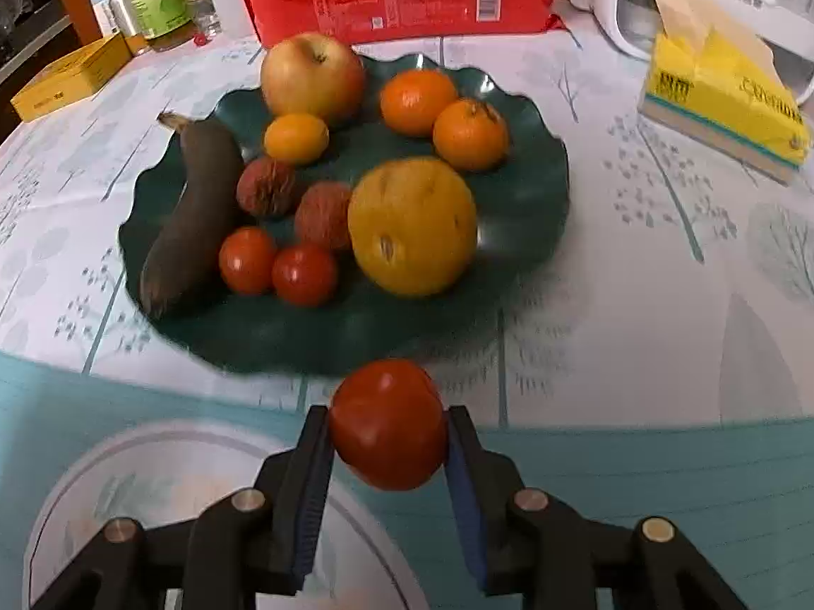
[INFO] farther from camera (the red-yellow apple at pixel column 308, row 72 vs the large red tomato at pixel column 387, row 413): red-yellow apple
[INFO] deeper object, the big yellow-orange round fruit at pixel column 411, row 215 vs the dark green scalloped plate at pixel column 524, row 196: dark green scalloped plate
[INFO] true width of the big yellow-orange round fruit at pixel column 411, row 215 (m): 0.050
